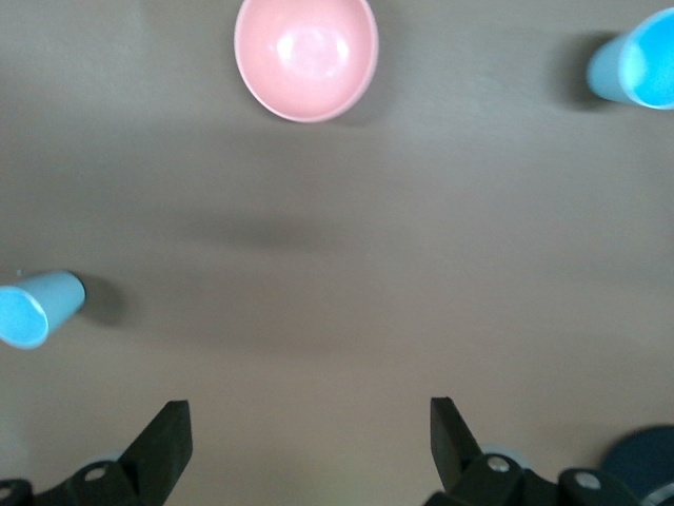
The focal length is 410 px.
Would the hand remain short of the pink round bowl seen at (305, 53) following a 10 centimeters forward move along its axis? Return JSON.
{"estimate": true}
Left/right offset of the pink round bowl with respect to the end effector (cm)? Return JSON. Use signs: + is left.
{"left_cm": 2.1}
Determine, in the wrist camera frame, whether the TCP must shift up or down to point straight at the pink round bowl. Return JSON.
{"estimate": "up"}
